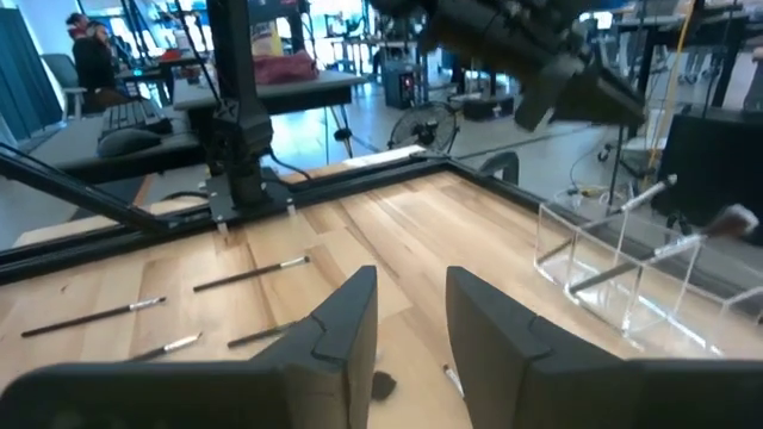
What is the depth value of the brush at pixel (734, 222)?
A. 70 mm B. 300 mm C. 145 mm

B

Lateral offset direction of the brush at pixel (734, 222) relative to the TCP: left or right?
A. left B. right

B

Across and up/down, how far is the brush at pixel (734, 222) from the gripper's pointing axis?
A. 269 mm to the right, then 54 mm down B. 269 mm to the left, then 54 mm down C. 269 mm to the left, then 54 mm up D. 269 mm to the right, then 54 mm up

A

